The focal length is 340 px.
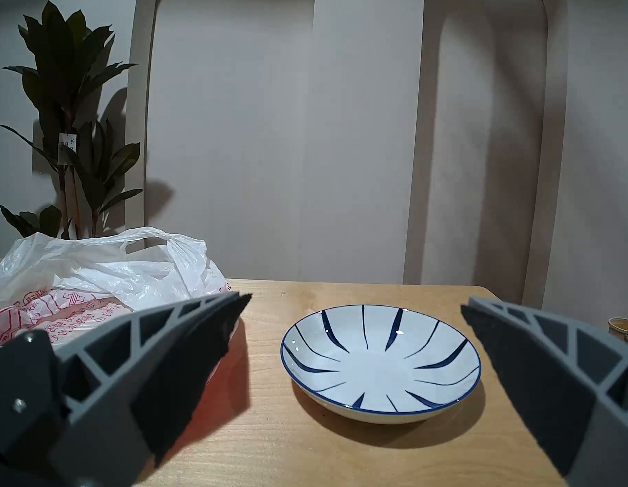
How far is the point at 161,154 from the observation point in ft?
5.502

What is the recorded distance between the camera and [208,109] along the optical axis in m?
1.619

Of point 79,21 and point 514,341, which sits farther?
point 79,21

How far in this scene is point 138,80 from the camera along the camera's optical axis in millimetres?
1483

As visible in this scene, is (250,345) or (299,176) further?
(299,176)

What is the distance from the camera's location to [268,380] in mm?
360

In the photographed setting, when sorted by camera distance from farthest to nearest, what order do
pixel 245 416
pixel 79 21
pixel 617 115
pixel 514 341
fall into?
pixel 617 115, pixel 79 21, pixel 245 416, pixel 514 341

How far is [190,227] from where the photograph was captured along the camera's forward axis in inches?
69.84

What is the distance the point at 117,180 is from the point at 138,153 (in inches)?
7.09

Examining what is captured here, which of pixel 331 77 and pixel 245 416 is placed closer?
pixel 245 416

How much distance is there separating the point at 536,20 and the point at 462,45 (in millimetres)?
512

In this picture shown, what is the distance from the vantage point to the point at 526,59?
1583mm

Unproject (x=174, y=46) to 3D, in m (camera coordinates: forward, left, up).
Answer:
(1.543, 0.708, 0.952)

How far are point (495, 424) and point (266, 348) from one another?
10.31 inches

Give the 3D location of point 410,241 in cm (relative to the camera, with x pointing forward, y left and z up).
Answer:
(182.1, -52.4, 0.3)

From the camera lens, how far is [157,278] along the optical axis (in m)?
0.518

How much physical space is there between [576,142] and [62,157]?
7.959ft

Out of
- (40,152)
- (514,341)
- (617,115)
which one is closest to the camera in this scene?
(514,341)

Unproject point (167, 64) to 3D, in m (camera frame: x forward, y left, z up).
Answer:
(1.564, 0.742, 0.865)

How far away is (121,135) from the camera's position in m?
1.458

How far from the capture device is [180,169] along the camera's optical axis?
1696mm

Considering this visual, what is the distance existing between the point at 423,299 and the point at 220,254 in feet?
4.630

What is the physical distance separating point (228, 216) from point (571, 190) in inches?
72.03
